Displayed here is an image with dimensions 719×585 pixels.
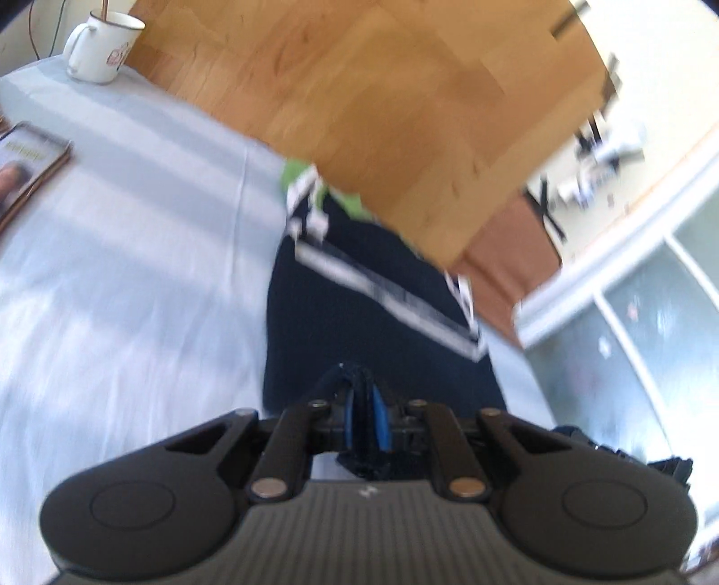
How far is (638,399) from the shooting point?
575 millimetres

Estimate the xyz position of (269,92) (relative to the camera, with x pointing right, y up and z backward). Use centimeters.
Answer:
(-14.3, 31.7, -40.6)

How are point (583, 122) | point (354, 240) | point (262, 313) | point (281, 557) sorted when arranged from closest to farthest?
1. point (281, 557)
2. point (262, 313)
3. point (354, 240)
4. point (583, 122)

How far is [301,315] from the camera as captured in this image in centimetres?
26.7

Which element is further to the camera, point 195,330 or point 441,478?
point 195,330

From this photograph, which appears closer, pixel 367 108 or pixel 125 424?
pixel 125 424

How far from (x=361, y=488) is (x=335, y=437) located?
0.110 ft

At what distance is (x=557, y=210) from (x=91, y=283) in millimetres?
806

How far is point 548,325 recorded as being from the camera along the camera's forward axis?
0.798 meters

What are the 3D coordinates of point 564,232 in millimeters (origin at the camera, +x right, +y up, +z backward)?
(484, 185, -705)

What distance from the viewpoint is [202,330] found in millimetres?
197

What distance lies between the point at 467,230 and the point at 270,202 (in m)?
0.423

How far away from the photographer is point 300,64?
0.384 meters

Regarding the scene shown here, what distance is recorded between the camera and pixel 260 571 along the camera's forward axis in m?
0.037

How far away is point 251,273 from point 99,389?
0.161 metres

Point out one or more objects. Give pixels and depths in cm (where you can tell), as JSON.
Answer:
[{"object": "mug", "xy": [101, 45]}, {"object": "pale-covered bench", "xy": [135, 270], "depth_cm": 17.8}, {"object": "magazine", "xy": [27, 167]}, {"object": "wooden board", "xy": [382, 113], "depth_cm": 46.2}, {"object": "garment", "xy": [360, 315], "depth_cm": 31.8}]

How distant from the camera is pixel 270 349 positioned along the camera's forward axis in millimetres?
227

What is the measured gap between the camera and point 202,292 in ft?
0.705
